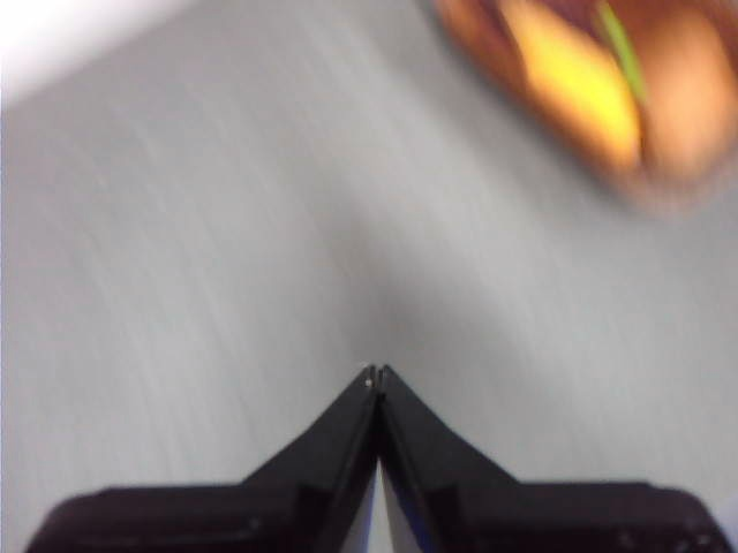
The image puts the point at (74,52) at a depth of 26.3 in.
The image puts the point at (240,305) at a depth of 19.4 in.
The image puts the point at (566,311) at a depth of 17.3 in.
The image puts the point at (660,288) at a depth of 17.1 in.
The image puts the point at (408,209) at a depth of 20.2 in.
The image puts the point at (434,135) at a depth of 21.7 in.
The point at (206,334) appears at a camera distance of 19.1 in.
